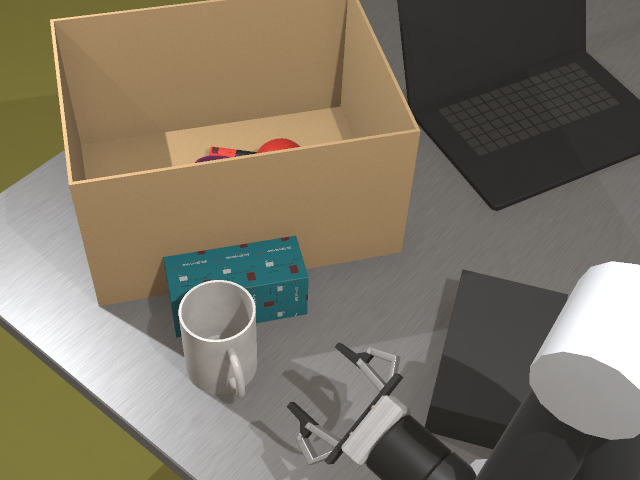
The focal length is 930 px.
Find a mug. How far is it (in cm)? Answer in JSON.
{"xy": [219, 320], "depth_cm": 112.0}
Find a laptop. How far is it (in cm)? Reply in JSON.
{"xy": [514, 94], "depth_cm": 144.2}
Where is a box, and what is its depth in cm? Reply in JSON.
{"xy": [248, 269], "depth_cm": 111.9}
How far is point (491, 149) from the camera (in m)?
1.360
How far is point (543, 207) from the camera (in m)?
1.306
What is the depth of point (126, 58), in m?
1.259
